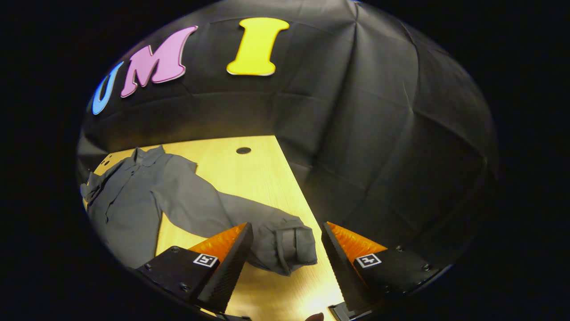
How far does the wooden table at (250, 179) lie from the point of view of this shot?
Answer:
Its depth is about 33.6 centimetres.
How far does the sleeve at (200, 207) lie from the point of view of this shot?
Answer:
Its depth is about 22.3 centimetres.
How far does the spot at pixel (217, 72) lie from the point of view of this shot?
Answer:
Its depth is about 34.0 centimetres.
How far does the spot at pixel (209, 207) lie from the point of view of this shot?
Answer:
Its depth is about 22.7 centimetres.
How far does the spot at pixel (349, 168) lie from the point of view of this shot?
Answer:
Its depth is about 48.0 centimetres.
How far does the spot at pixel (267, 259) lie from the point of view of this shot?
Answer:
Its depth is about 16.0 centimetres.
